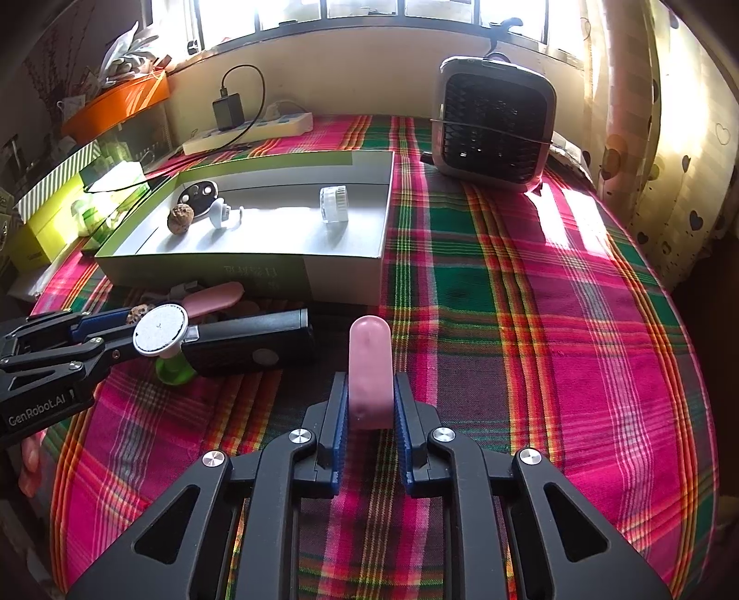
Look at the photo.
Input: The surface at (438, 372) from the surface at (505, 228), distance (millimetres)? Leave out the unit.
Output: 147
Input: Using depth, how far is the surface at (144, 224) from the surface at (177, 151) (millimetres)? Leave out the unit.
Output: 409
Input: The surface at (395, 249) vs the surface at (438, 372): is the first one farther from the camera? Yes or no?
Output: Yes.
Input: Distance of the surface at (227, 172) relative to the surface at (395, 249) (millimetres)? Leave out the unit.
Output: 200
Input: Which is closer: the surface at (200, 303), the surface at (227, 172)?
Output: surface at (200, 303)
Input: What distance is the surface at (177, 151) from the camera at (millimetres)? Leave out the unit.
Output: 450
Input: what is distance of the surface at (144, 224) to the camera
Give it in millimetres. Leave out the unit.
Output: 209
Input: Has the surface at (505, 228) got more than 100 mm of space between it and the camera? Yes or no?
Output: Yes.
